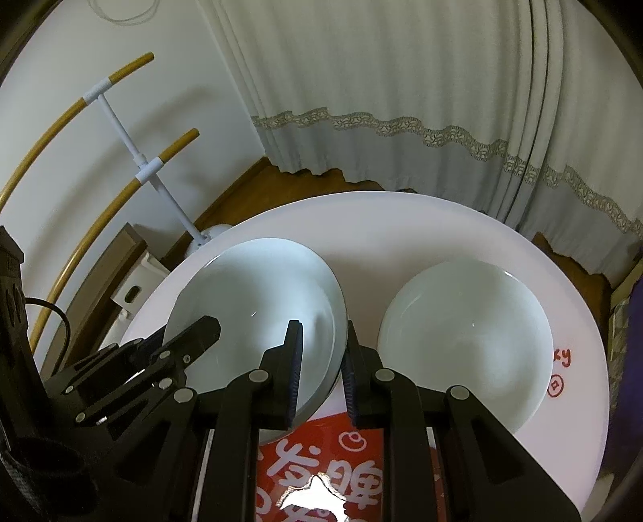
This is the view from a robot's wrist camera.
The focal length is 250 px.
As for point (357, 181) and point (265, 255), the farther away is point (357, 181).
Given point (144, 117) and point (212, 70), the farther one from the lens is point (212, 70).
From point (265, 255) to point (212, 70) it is 1547 millimetres.
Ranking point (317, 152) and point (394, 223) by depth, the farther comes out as point (317, 152).
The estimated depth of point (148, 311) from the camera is 269 millimetres.
